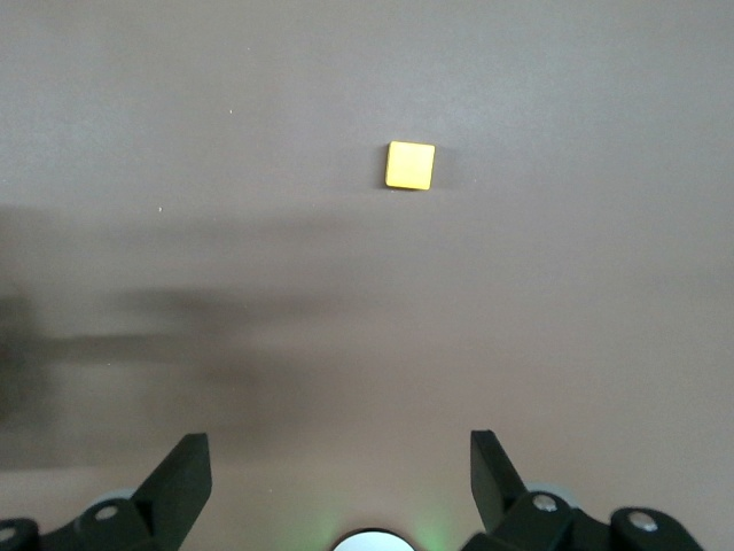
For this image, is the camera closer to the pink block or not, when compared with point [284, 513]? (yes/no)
I can't answer that: there isn't a pink block in the photo.
Tell me the distance between the camera and the yellow block. Answer in centimeters.
I'd estimate 52.1 cm.
What is the true 3D distance from point [133, 189] to point [697, 230]? Answer in centimeters.
About 72.9 cm.
Judging from the image, how far is point [413, 342] from point [436, 195]? Answer in centimeters.
Close to 20.2 cm.
